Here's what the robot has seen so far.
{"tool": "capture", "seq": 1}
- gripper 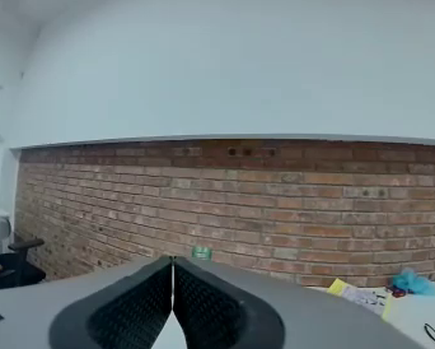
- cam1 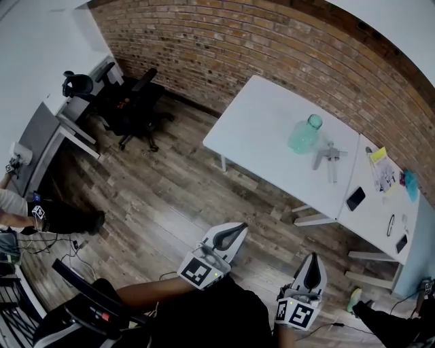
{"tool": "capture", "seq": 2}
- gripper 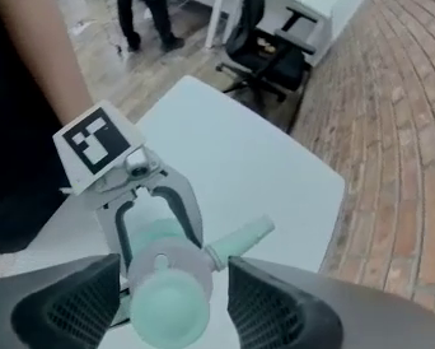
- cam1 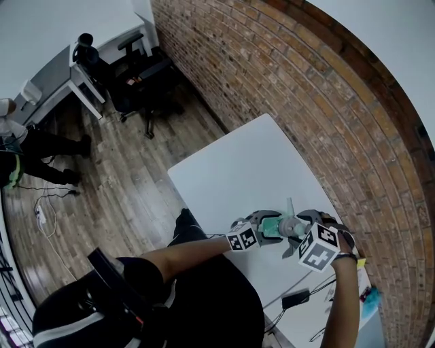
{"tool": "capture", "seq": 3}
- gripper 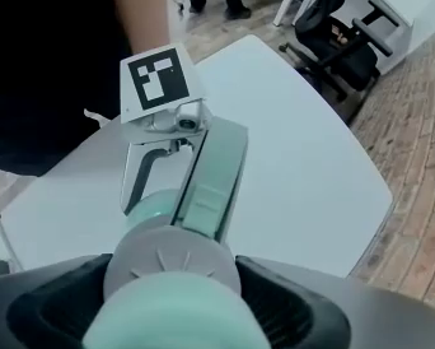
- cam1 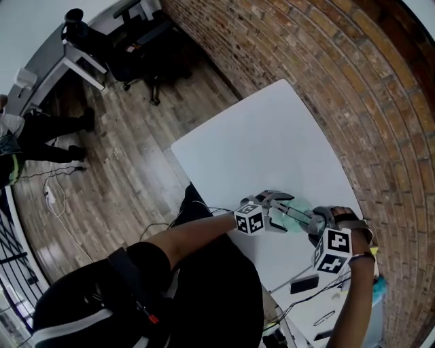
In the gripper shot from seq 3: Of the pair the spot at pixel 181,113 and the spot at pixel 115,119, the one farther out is the spot at pixel 115,119.
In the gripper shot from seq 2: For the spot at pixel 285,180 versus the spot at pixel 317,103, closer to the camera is the spot at pixel 285,180.
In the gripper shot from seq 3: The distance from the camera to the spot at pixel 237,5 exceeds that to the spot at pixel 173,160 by 109 cm.
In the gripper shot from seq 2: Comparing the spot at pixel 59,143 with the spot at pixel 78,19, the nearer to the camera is the spot at pixel 59,143.
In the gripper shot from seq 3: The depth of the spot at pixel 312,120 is 45 cm.
